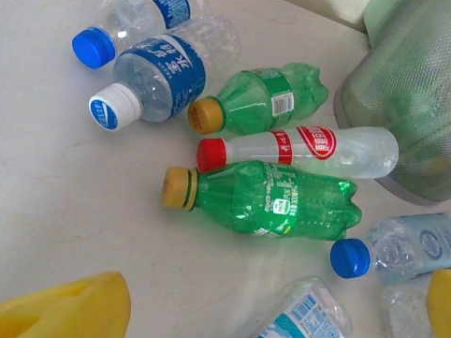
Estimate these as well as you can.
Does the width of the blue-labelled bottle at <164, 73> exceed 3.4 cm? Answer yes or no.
Yes.

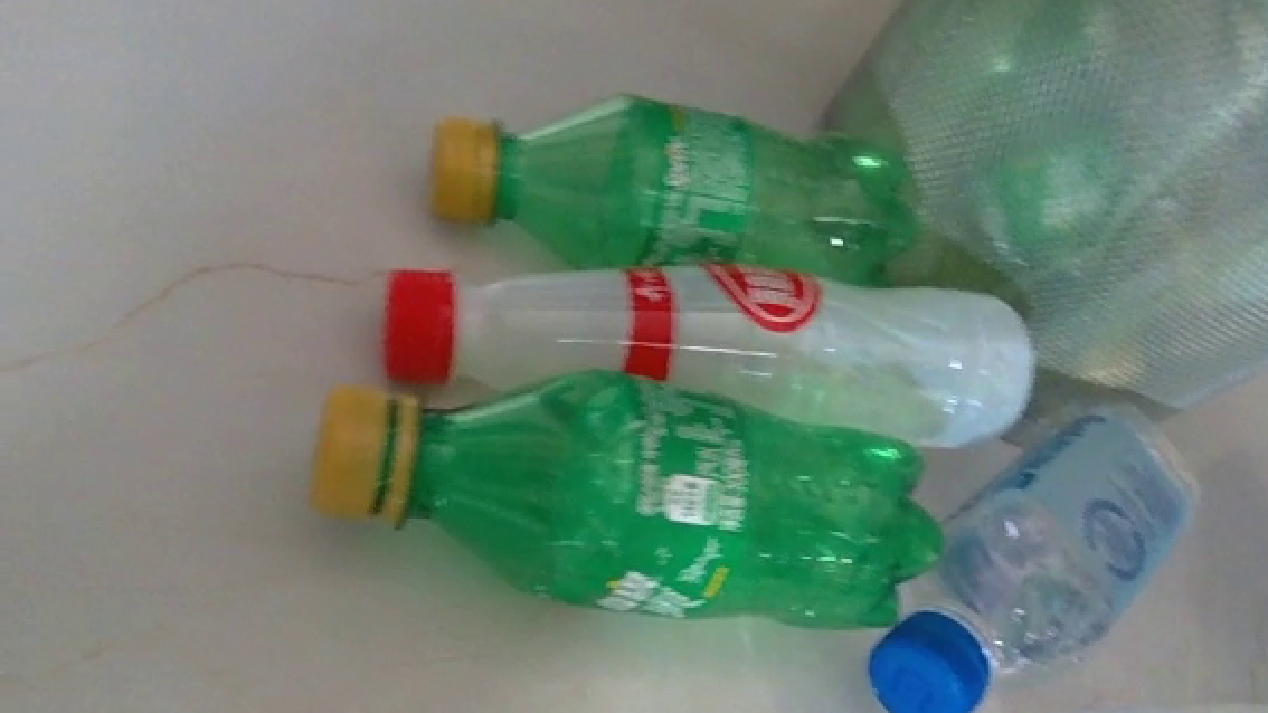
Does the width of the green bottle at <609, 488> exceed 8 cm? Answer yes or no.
No.

